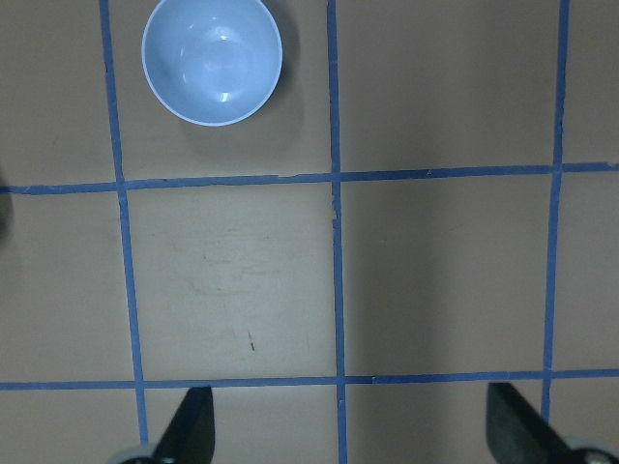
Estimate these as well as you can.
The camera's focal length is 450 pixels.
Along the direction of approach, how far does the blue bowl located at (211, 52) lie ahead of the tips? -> ~33.6 centimetres
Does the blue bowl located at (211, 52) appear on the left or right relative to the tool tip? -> left
